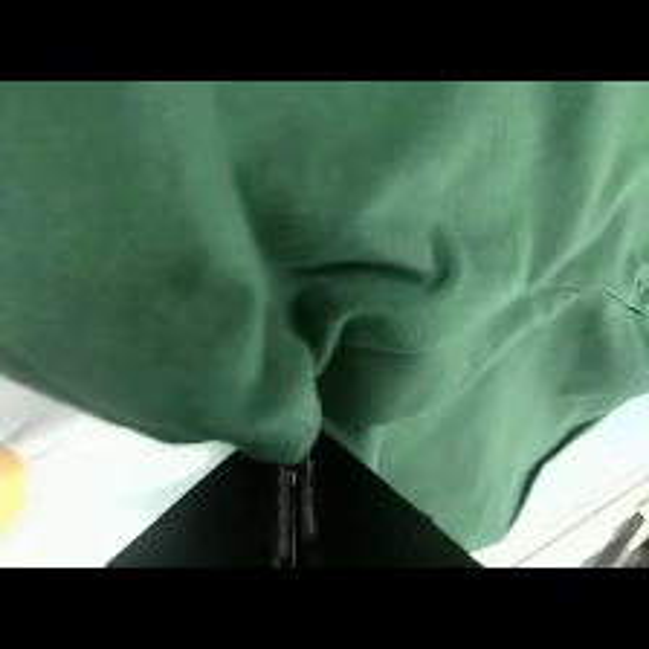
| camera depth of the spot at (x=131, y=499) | 6 inches |
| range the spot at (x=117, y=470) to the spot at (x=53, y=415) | 1 inch |
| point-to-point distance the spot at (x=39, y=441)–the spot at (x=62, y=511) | 1 inch |
